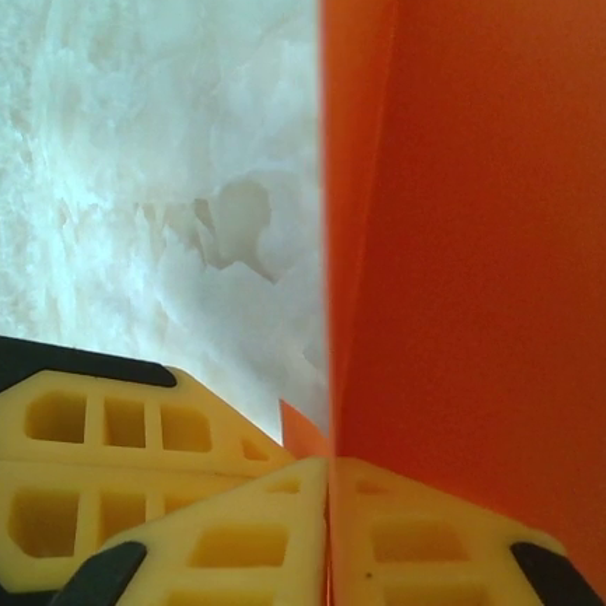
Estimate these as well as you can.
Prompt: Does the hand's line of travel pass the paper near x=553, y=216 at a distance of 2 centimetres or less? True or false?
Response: False.

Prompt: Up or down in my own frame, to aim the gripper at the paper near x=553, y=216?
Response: Up.

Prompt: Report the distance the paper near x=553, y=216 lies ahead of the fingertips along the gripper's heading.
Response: About 1.3 centimetres.

